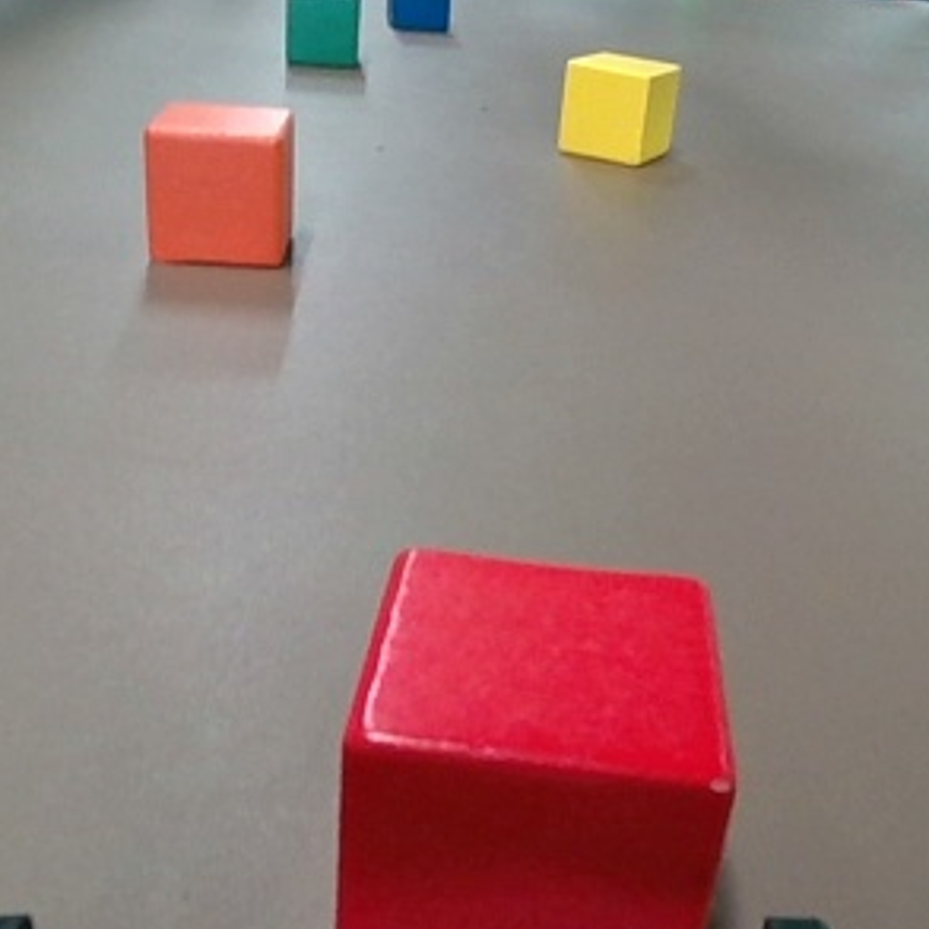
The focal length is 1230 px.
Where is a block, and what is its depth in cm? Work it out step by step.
Pixel: (537, 740)
Edge pixels: (343, 775), (727, 819)
Size in the image = √((727 - 343)² + (819 - 775)²) = 387 px
Physical size ≈ 4.9 cm
Depth = focal length × physical size / size in the image = 1230 × 4.9 / 387 = 15.6 cm
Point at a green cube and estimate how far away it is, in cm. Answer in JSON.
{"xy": [324, 17], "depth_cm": 85.6}
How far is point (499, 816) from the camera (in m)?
0.156
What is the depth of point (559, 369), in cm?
39.9
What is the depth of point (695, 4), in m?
1.481
